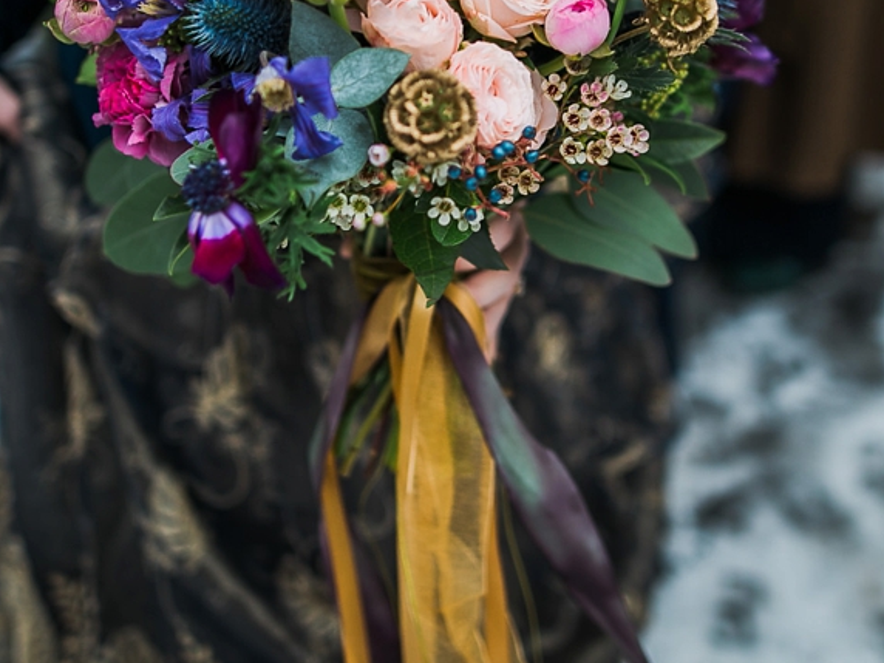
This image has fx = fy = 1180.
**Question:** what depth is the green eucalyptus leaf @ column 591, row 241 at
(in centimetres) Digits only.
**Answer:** 61.6

